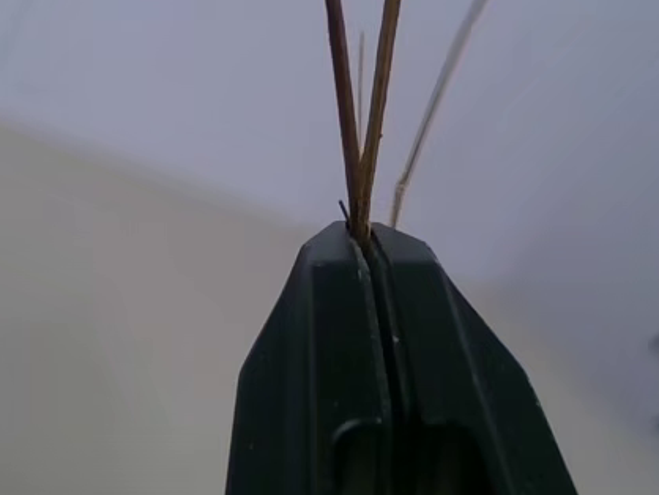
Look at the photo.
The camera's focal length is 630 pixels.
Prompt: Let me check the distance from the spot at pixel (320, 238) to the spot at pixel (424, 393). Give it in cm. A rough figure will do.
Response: 3cm

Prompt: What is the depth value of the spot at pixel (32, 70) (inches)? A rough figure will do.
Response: 20in

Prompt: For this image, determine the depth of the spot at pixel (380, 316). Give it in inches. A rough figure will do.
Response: 3in

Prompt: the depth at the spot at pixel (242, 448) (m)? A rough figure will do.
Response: 0.06m

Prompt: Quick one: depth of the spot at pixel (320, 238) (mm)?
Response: 87mm

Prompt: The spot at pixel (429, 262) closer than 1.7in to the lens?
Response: no

